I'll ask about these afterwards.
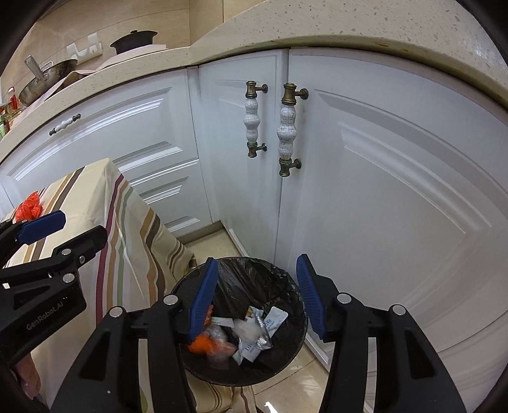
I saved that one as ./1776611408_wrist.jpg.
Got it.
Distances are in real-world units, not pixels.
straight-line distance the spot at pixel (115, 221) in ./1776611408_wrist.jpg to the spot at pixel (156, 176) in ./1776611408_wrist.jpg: 353 mm.
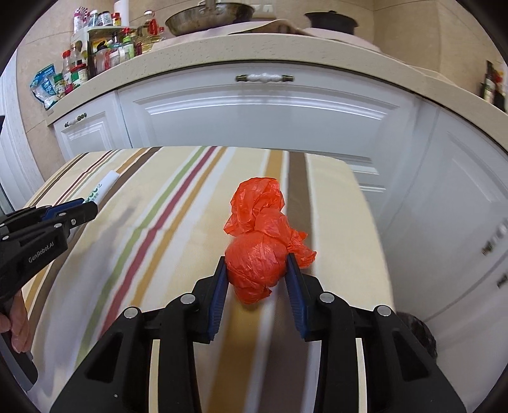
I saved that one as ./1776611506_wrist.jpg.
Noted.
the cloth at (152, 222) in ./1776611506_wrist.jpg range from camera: 200 mm.
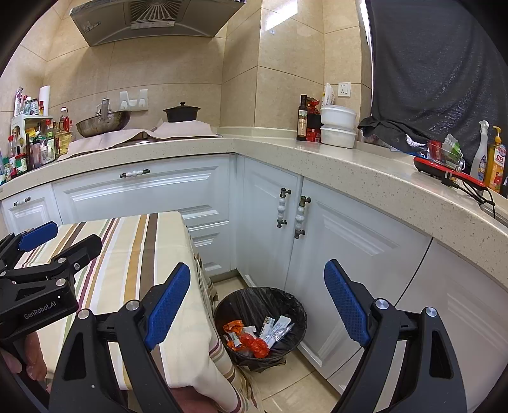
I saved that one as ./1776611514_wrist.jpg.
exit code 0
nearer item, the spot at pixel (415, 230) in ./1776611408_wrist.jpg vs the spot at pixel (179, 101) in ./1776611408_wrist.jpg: The spot at pixel (415, 230) in ./1776611408_wrist.jpg.
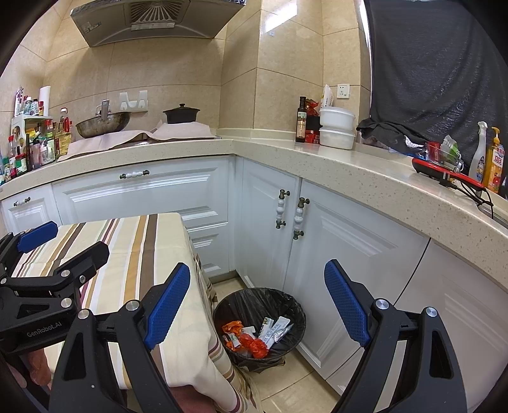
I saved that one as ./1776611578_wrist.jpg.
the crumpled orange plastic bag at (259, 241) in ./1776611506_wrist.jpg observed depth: 108 mm.
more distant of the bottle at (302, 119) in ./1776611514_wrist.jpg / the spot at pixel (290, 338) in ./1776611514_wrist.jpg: The bottle at (302, 119) in ./1776611514_wrist.jpg.
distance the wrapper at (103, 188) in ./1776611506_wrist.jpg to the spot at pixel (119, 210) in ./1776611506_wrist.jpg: 73 mm.
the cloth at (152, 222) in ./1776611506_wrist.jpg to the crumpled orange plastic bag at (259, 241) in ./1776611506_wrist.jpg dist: 151 mm.
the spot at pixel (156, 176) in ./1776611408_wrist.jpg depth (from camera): 574 mm.
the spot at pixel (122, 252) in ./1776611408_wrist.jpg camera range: 250 mm.
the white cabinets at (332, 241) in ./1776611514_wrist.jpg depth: 426 mm.
